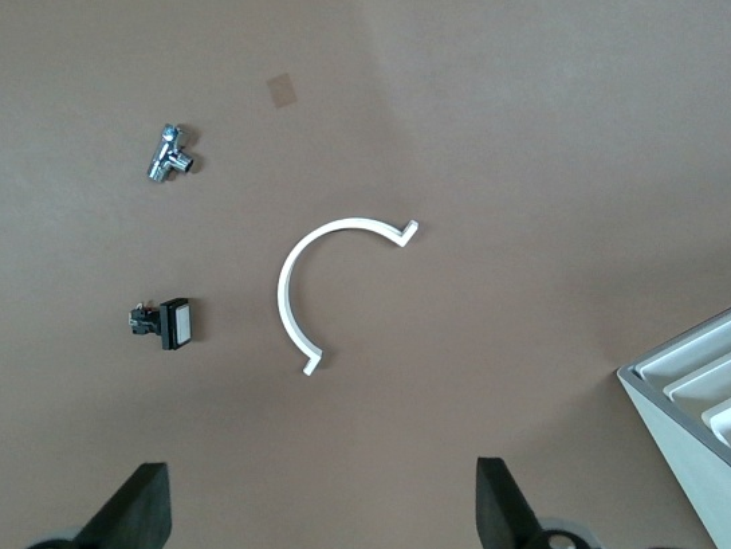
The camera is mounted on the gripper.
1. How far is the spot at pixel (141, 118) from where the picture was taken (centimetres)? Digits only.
53.3
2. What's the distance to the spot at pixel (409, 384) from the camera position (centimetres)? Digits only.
58.0
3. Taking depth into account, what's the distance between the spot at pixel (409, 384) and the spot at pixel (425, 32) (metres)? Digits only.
0.368
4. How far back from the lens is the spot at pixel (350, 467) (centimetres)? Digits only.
59.9
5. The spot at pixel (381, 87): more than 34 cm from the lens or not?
Yes.
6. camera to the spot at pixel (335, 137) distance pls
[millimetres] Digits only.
534
